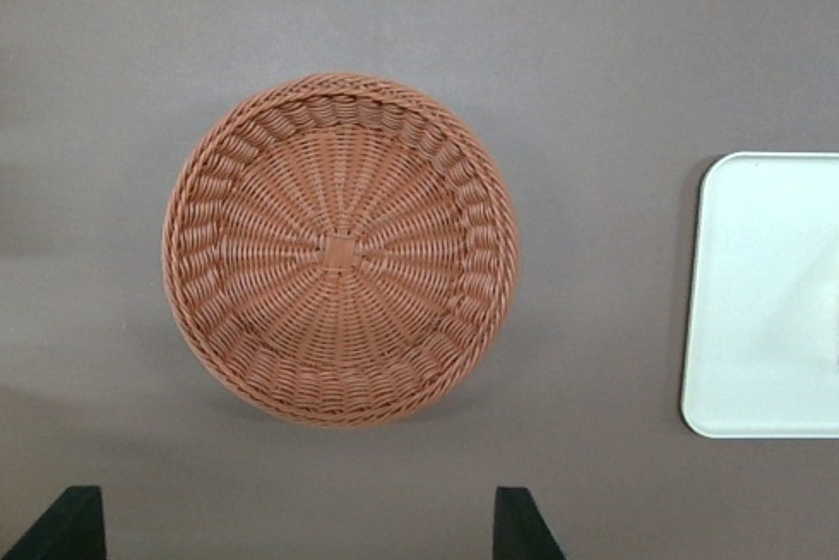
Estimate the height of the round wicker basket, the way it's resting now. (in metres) I'd say 0.055 m.
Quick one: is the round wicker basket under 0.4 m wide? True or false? true
